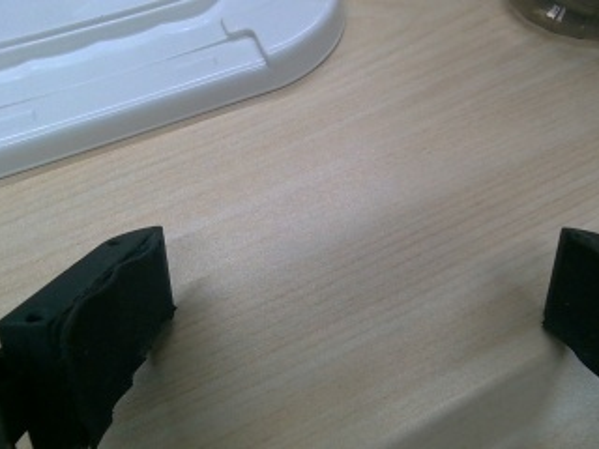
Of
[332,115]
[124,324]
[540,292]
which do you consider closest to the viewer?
[124,324]

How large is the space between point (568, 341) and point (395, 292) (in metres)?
0.04

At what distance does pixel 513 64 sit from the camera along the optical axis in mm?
132

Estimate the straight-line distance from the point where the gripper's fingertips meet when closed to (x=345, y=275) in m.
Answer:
0.01

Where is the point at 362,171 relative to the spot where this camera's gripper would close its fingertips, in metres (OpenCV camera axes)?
(0.002, -0.023, 0.004)

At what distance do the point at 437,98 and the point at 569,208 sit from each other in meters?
0.05

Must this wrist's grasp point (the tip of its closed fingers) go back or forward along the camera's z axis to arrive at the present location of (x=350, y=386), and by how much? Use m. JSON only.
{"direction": "back", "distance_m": 0.021}

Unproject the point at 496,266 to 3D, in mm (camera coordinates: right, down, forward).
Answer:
(51, 11, 102)

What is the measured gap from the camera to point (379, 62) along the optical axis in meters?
0.14

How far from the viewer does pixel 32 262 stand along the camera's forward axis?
0.11 m

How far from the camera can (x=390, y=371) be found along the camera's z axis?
0.303 feet

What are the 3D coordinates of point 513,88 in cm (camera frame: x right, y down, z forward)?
(7.0, -4.4, 12.7)

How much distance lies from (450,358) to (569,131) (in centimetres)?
8.0

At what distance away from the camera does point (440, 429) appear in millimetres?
87

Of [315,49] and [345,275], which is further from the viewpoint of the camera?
[315,49]

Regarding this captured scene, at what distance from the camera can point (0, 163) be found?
119mm

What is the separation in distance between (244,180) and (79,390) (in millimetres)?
69

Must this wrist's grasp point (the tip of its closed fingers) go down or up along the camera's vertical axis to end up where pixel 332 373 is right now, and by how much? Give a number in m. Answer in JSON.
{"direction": "down", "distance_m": 0.027}

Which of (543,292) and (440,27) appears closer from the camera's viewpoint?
(543,292)

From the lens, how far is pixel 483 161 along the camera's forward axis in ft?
0.38

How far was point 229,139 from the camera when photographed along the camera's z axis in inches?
4.90

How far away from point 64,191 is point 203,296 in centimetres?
5.3

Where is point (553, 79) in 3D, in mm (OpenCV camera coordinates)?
(83, -48, 128)

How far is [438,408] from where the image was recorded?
0.290 ft

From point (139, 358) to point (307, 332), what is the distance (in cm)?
3.8

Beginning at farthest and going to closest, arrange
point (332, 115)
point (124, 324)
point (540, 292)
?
point (332, 115) → point (540, 292) → point (124, 324)
